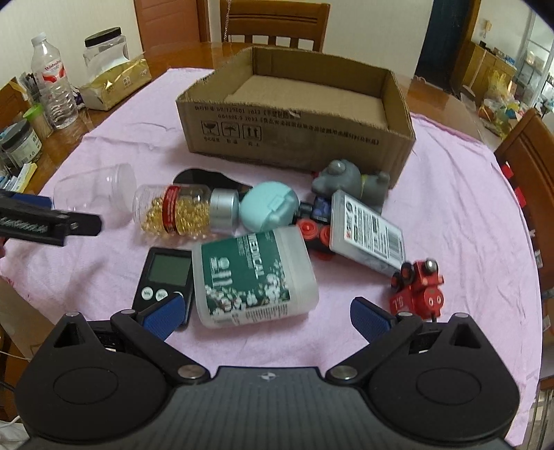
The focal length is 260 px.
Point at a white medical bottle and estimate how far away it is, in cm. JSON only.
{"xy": [256, 277], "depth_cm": 16.9}
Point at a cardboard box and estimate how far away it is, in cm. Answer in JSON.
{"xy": [298, 135], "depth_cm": 23.9}
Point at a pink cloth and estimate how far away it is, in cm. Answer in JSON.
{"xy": [450, 194], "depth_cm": 27.1}
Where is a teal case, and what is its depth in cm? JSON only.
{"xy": [270, 208], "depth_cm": 22.6}
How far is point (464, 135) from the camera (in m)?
0.354
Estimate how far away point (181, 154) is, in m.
0.295
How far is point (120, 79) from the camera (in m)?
0.366
